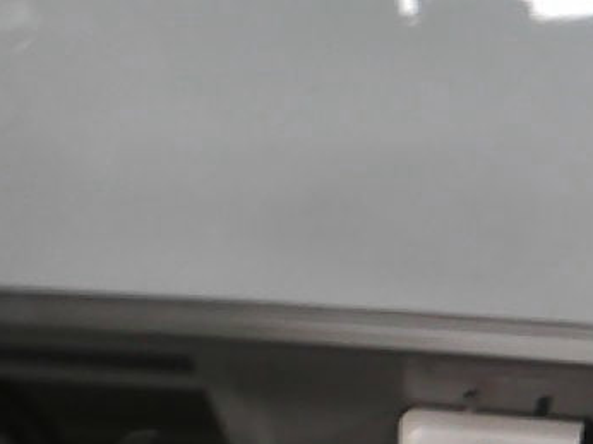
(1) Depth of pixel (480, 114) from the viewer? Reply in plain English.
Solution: Pixel (480, 114) is at a depth of 31.7 cm.
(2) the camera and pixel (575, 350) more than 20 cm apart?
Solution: Yes
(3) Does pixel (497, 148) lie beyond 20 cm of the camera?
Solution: Yes
